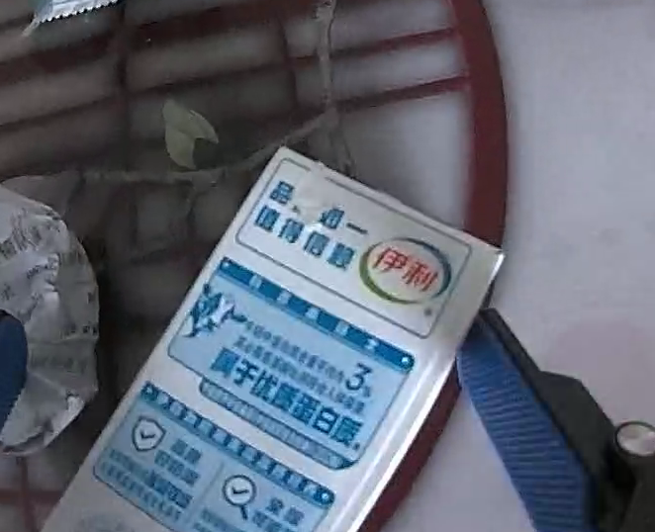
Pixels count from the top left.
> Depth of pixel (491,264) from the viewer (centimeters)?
Approx. 11.5 cm
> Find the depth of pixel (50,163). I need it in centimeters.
Approx. 16.3 cm
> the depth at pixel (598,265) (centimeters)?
Approx. 14.9 cm
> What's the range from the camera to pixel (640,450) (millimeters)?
Approx. 78 mm
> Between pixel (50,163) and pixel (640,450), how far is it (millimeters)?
Approx. 162 mm
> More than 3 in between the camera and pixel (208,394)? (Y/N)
Y
